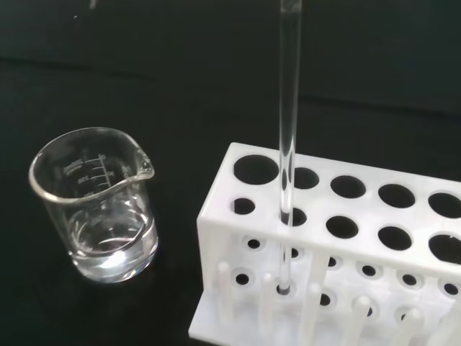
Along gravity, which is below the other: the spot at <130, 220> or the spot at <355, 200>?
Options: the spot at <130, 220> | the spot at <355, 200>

the spot at <130, 220>

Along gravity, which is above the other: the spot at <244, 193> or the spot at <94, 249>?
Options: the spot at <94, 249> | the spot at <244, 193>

the spot at <244, 193>

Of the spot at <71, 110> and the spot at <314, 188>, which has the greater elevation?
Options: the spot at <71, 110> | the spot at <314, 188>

the spot at <314, 188>

